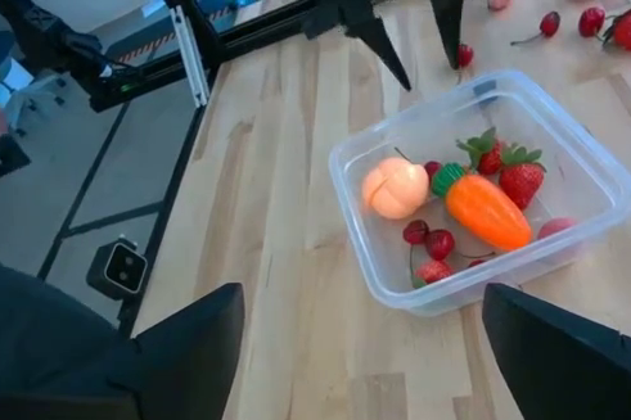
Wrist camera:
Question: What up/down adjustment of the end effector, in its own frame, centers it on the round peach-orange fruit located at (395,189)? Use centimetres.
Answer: The gripper should go 3.2 centimetres down.

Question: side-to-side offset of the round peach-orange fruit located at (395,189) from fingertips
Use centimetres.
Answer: 3.7 centimetres right or so.

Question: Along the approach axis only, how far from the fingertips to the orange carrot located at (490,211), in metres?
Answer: About 0.190 metres.

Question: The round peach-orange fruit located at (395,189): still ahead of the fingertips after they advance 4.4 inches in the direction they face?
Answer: Yep

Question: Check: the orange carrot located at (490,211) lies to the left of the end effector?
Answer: Nope

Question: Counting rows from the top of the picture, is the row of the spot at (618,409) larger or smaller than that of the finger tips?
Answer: The row number is larger for the spot at (618,409).

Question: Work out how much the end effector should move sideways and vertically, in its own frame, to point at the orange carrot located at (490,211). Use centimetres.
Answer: Shift 10.0 centimetres right and 3.7 centimetres down.

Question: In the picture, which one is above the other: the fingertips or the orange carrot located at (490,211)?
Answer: The orange carrot located at (490,211) appears above the fingertips in the picture.

